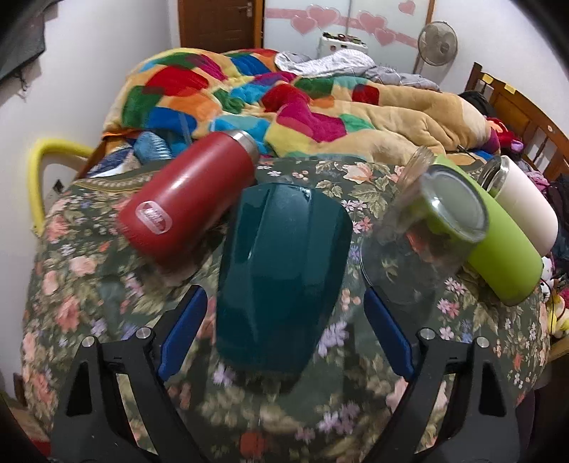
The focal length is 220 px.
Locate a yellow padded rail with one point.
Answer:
(36, 177)

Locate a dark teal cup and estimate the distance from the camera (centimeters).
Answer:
(280,271), 8.7 centimeters

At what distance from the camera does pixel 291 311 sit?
84 millimetres

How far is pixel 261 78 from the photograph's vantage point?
1.868 ft

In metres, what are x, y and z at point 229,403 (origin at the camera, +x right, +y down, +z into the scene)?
(-0.034, 0.107, 0.100)

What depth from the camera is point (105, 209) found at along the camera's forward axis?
0.917ft

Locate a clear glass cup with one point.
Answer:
[423, 242]

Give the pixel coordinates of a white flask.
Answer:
[523,203]

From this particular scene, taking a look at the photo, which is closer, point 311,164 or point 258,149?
point 258,149

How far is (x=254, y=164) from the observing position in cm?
16.6

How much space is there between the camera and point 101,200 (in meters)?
0.297

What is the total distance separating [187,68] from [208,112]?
0.222 meters

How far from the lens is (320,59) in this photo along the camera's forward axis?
68.4 centimetres

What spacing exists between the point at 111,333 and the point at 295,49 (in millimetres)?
2042

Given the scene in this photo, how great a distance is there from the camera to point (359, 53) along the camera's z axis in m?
0.663

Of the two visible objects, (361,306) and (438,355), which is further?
(361,306)

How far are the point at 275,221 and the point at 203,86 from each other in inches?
21.01

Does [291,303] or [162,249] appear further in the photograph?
[162,249]

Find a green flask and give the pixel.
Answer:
(498, 245)

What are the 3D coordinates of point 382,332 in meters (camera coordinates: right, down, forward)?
(0.043, 0.046, 0.083)

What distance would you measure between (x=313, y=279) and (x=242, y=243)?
34 mm

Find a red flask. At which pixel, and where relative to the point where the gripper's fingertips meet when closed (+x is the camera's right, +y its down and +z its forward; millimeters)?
(184, 199), offset (-62, -53, -6)

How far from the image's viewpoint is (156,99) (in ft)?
1.216
